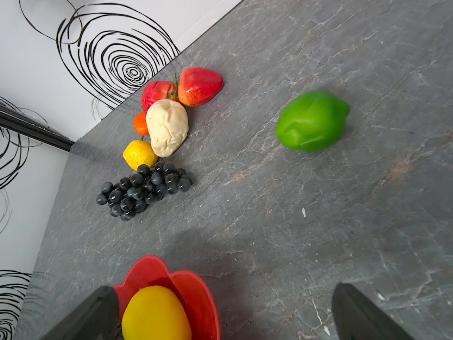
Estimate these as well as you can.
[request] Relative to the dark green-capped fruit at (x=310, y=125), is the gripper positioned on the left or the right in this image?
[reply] Left
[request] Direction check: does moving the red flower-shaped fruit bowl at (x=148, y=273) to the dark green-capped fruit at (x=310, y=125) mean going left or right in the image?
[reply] Right
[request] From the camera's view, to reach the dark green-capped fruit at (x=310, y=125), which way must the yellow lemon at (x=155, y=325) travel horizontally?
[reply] Right
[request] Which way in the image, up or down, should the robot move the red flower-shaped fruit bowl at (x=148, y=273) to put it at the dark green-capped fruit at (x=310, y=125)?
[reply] Up
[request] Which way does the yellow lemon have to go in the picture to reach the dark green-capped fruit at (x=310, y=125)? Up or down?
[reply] Up
